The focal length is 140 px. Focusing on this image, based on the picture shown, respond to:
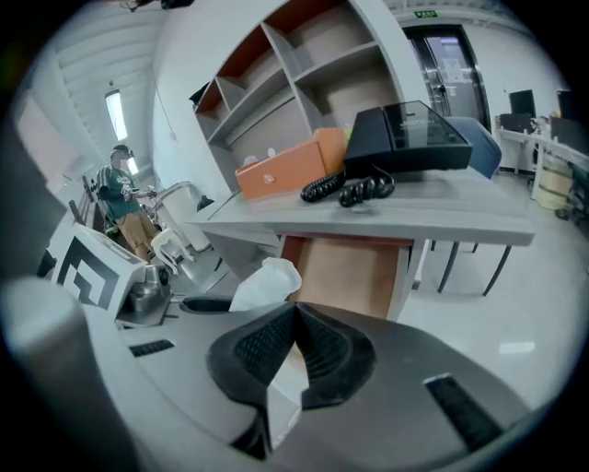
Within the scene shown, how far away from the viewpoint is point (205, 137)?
617mm

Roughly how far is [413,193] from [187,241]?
2437 millimetres

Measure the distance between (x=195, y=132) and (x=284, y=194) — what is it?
1245 mm

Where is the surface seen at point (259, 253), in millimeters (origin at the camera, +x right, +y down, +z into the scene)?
(-250, 150, 925)

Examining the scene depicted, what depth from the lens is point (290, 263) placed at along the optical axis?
5.42 inches

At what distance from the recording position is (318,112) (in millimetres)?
380

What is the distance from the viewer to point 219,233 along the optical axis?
1.564 feet

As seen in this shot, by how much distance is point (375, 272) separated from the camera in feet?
0.627

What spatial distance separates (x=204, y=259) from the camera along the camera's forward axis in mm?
1194

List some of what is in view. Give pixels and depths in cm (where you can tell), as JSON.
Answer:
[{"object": "desktop", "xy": [423, 208], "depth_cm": 7.5}, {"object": "coiled cord", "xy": [360, 193]}]

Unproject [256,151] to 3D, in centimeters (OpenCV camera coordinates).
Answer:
(-21.4, -42.5, 66.3)

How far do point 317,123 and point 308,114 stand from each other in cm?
5.2

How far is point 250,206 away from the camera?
254mm

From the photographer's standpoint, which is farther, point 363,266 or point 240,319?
point 363,266

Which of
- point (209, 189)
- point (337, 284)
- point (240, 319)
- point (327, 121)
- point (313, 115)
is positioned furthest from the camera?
point (209, 189)

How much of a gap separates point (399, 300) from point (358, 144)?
0.582ft

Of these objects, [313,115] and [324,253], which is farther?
[313,115]

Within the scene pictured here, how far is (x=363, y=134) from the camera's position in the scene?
139mm
